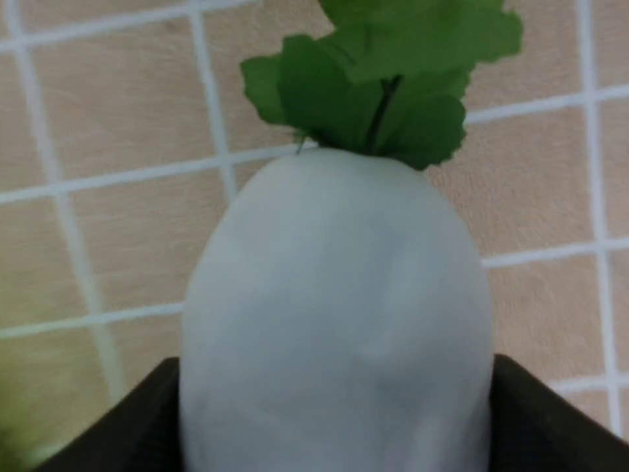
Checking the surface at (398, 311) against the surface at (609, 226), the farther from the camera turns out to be the surface at (609, 226).
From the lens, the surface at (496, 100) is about fourteen centimetres away.
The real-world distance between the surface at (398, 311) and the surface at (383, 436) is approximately two centimetres.
